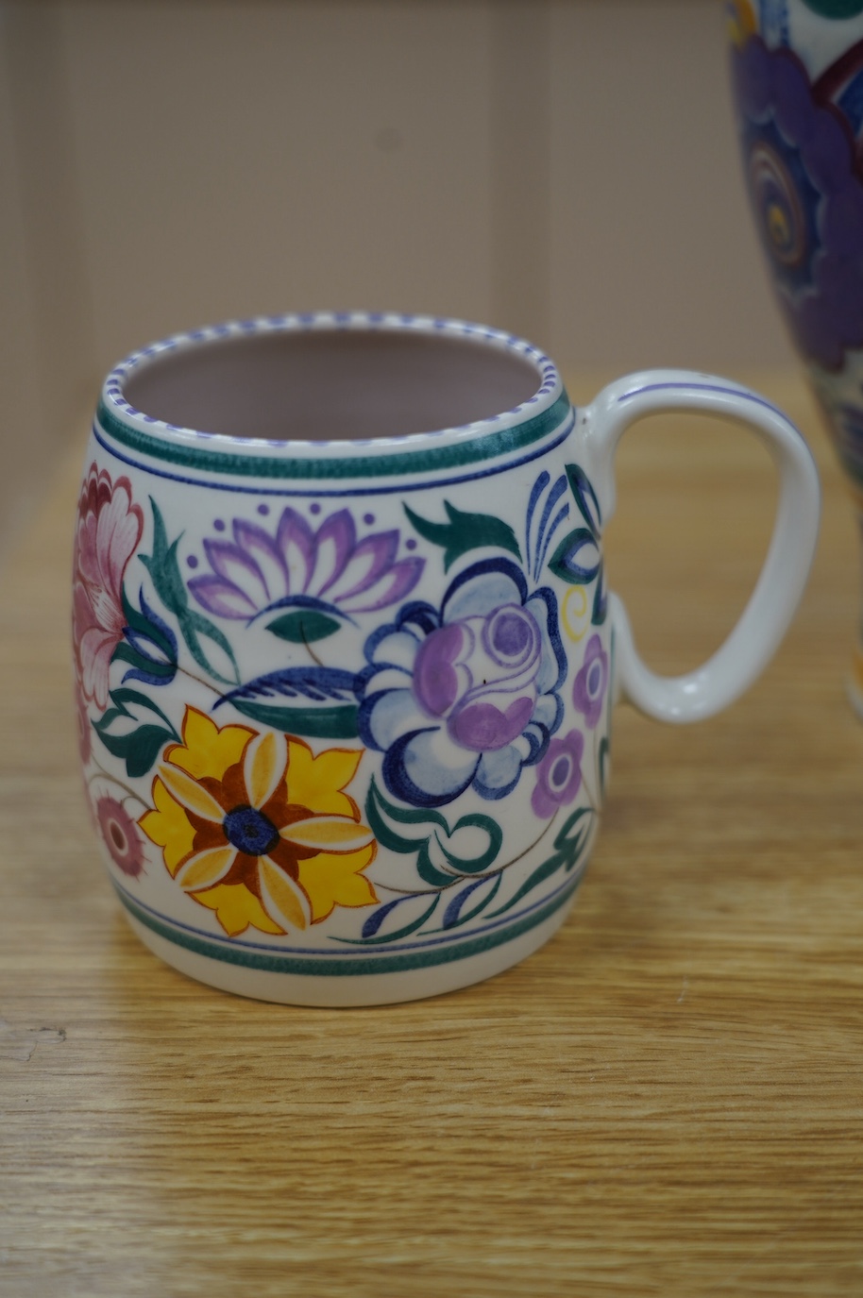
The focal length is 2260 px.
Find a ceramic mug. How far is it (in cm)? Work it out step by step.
Pixel: (370, 646)
Edges: (219, 983), (505, 339)
Span in pixels = √((505 − 219)² + (983 − 339)²) = 705 px
True span ≈ 11.4 cm
Depth = focal length × true span / span in pixels = 2260 × 11.4 / 705 = 36.5 cm
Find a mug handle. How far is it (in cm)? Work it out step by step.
Pixel: (780, 552)
Edges: (697, 373), (723, 705)
Span in pixels = √((723 − 697)² + (705 − 373)²) = 333 px
True span ≈ 5.8 cm
Depth = focal length × true span / span in pixels = 2260 × 5.8 / 333 = 39.4 cm
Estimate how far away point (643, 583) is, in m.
0.533
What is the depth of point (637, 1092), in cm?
37.0
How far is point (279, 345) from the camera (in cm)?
41.6
